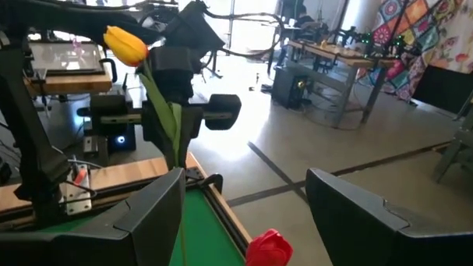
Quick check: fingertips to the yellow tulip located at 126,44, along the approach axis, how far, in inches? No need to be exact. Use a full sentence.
In the gripper's forward direction, the gap from the tips to the yellow tulip located at 126,44 measures 7 in.

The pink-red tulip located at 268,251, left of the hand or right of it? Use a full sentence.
With respect to the fingers, the pink-red tulip located at 268,251 is located on the right.

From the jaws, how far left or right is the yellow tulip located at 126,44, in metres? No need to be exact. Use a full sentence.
For the fingers to line up with the yellow tulip located at 126,44, the hand should shift 0.12 m to the left.

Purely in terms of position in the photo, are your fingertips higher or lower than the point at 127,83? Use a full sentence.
The fingertips are lower in the photo.

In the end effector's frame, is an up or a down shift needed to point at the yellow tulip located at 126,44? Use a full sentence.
In the gripper's own frame, the vertical direction toward the yellow tulip located at 126,44 is up.

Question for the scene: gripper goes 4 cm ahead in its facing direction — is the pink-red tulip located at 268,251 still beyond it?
yes

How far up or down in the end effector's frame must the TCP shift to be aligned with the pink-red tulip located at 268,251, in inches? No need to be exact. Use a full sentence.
The up/down offset of the pink-red tulip located at 268,251 from the tool axis, in the tool frame, is 4 in down.

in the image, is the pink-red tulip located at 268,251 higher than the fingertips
No.

